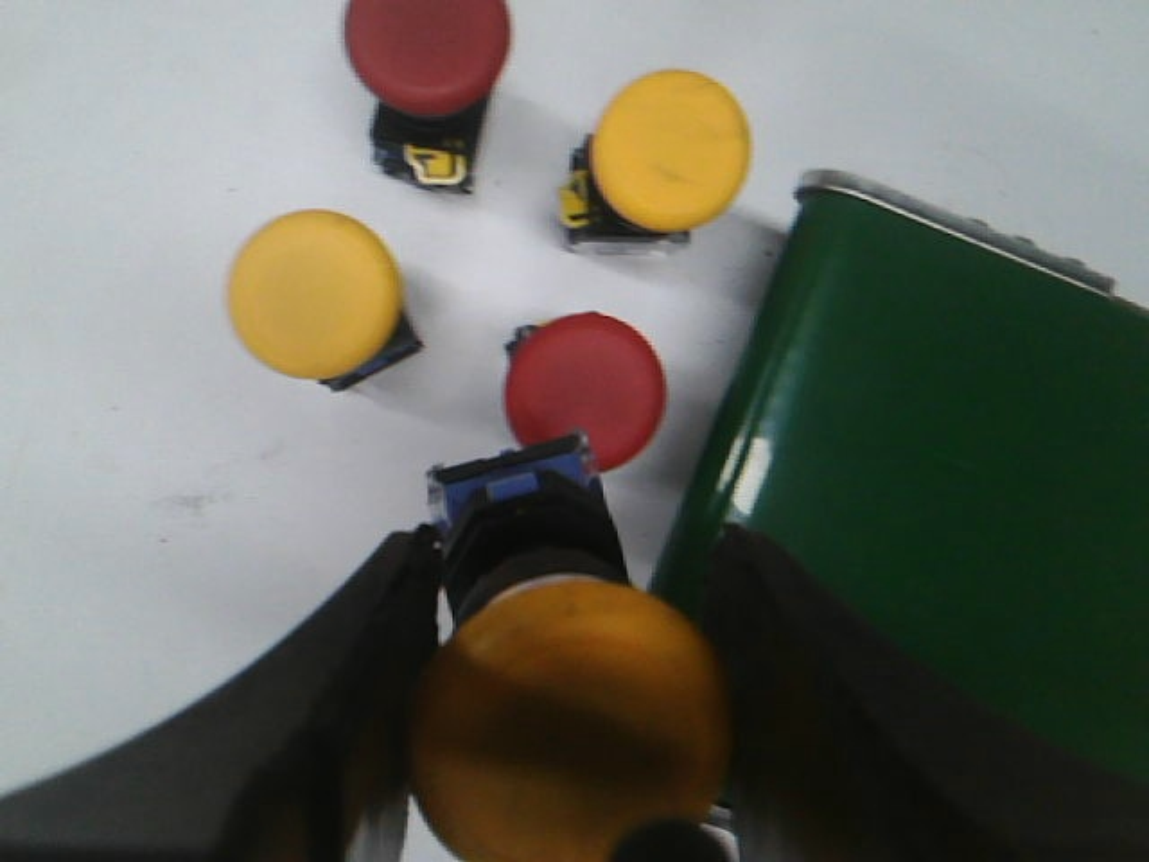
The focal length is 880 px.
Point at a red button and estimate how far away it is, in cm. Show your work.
Position in the image: (428, 54)
Opposite edges: (350, 58), (505, 58)
Span in pixels = 505 - 350 = 155 px
Actual span ≈ 3.5 cm
Depth = focal length × actual span / span in pixels = 880 × 3.5 / 155 = 19.9 cm
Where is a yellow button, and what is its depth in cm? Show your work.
Position in the image: (672, 139)
Opposite edges: (670, 70), (670, 230)
Span in pixels = 230 - 70 = 160 px
Actual span ≈ 3.7 cm
Depth = focal length × actual span / span in pixels = 880 × 3.7 / 160 = 20.4 cm
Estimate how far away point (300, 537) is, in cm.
27.2
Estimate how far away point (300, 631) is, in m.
0.093
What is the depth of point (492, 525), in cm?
14.5
